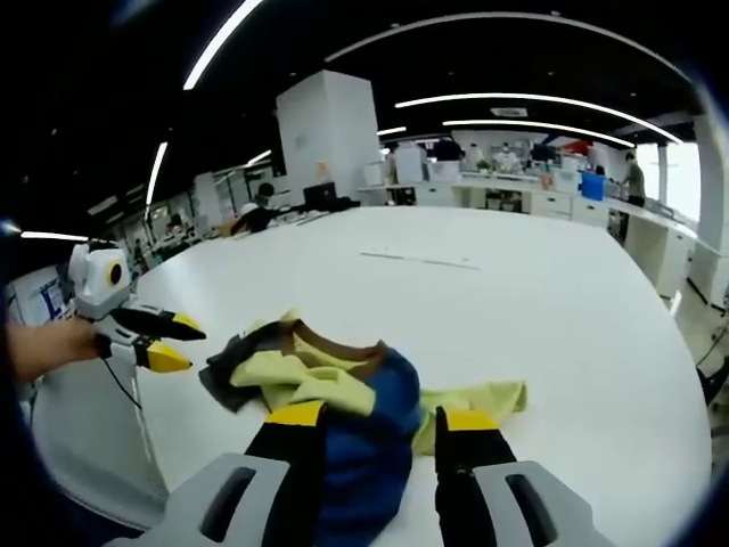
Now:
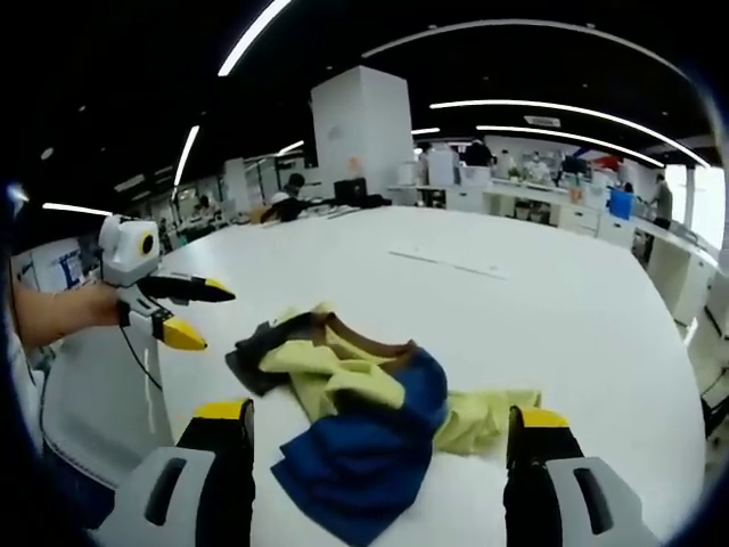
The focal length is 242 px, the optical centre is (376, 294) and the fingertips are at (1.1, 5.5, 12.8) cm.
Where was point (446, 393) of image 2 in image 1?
[419, 394]
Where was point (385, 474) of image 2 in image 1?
[365, 485]
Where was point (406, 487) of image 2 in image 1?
[387, 497]
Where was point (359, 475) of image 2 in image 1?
[338, 488]
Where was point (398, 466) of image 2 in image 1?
[376, 476]
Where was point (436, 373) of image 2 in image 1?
[408, 373]
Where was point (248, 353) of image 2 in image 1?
[220, 369]
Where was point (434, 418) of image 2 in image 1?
[407, 422]
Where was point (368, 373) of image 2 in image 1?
[335, 379]
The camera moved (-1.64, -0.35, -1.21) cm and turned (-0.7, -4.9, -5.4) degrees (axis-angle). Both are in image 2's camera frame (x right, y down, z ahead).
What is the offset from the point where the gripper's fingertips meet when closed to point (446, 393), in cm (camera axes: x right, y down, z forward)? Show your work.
Match in image 1: (419, 394)
Lens distortion: too large to triangulate
Depth ≈ 19.2 cm
Right of the camera ≈ 6.1 cm
Down from the camera ≈ 8.6 cm
Offset = (right, down, depth) - fingertips = (6.1, 8.6, 19.2) - (1.1, 5.5, 12.8) = (5.0, 3.1, 6.4) cm
Is that point where the fingertips would close? no
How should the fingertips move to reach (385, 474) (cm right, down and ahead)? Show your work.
Match in image 1: (365, 485)
Lens distortion: too large to triangulate
Depth ≈ 14.3 cm
Right of the camera ≈ 0.6 cm
Down from the camera ≈ 13.3 cm
Offset = (right, down, depth) - fingertips = (0.6, 13.3, 14.3) - (1.1, 5.5, 12.8) = (-0.5, 7.8, 1.5) cm
Is that point where the fingertips would close? no
